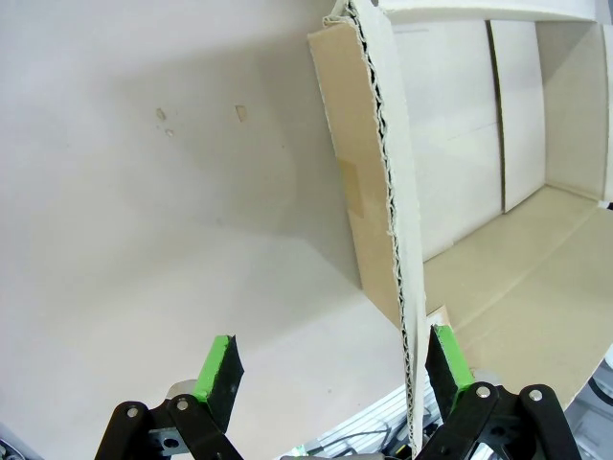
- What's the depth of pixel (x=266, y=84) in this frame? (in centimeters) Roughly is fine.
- Approximately 24 cm
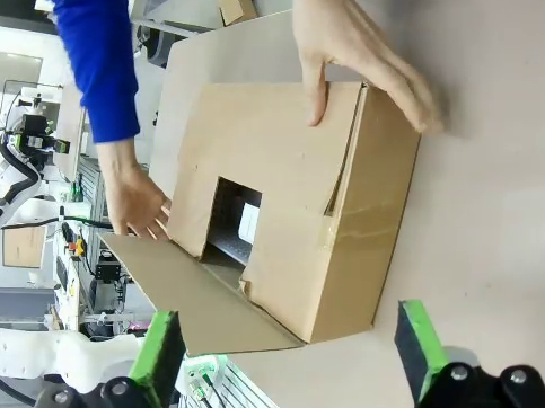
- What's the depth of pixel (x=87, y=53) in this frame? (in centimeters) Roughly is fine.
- Approximately 48 cm
